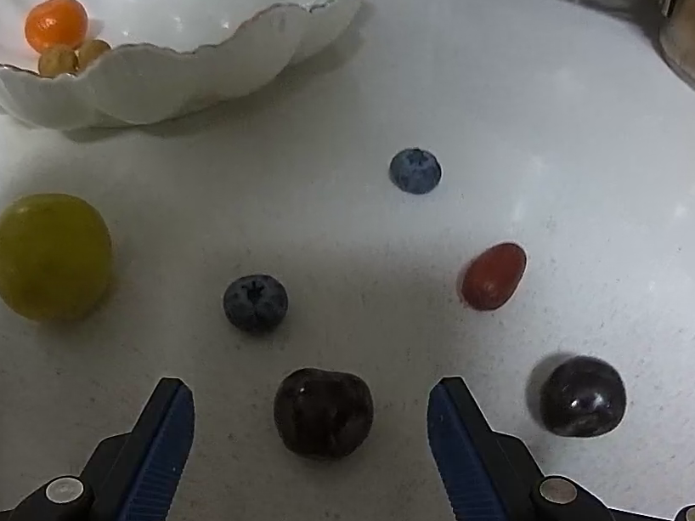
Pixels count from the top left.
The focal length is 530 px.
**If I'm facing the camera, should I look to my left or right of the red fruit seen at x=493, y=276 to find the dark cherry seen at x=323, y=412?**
right

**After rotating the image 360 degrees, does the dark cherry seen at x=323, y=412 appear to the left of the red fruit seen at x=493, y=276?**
yes

